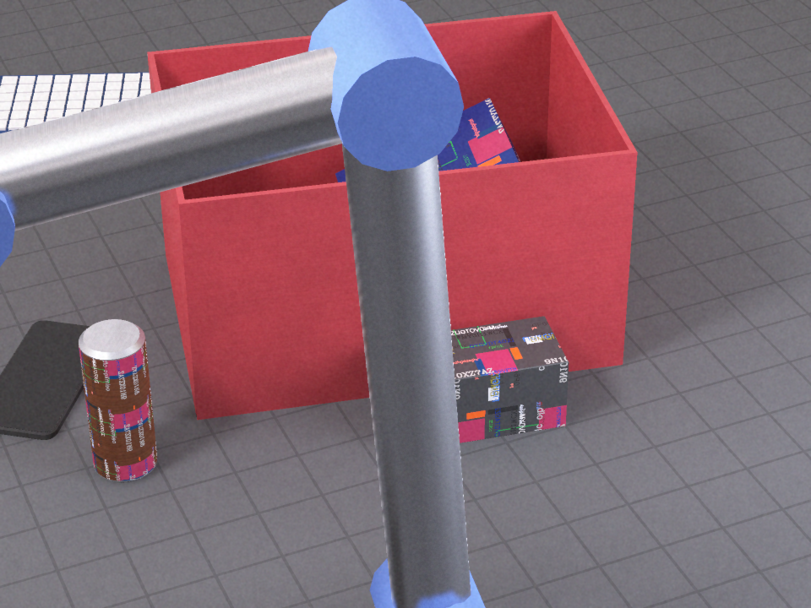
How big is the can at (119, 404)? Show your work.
Real size ≈ 13.9 cm
Edges: (109, 320), (129, 481)
Size in the image = sqrt((129 - 109)^2 + (481 - 320)^2) = 162 px
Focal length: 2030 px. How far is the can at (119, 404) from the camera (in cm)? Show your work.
Depth = focal length * real size / size in the image = 2030 * 13.9 / 162 = 174.2 cm
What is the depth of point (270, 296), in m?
1.683
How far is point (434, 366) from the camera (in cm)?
124.3
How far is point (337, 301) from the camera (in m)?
1.700
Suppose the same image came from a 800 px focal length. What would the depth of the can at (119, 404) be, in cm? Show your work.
Depth = focal length * real size / size in the image = 800 * 13.9 / 162 = 68.6 cm
